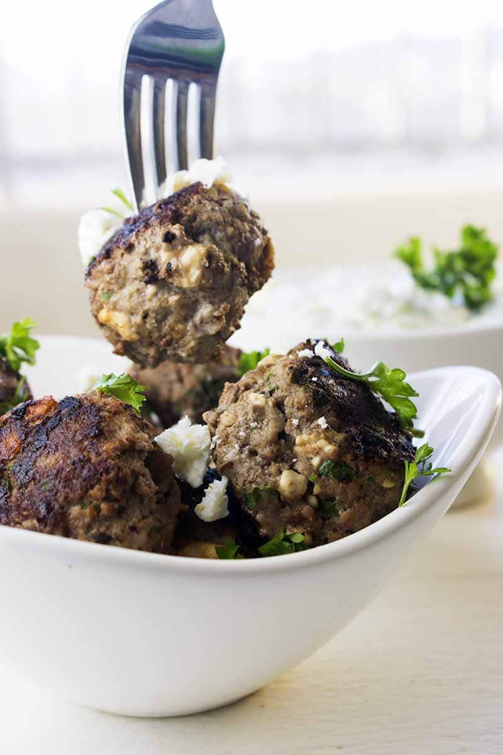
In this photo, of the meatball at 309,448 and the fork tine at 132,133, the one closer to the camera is the meatball.
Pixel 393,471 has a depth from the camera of 30.5 cm.
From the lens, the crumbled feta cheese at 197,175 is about 33.1 cm away.
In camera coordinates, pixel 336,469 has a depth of 29.8 cm.
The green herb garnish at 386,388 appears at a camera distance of 32.4 cm.
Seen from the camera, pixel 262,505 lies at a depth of 29.8 cm.
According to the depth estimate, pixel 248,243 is 32.6 cm from the camera.
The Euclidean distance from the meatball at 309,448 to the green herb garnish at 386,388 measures 3.3 cm.
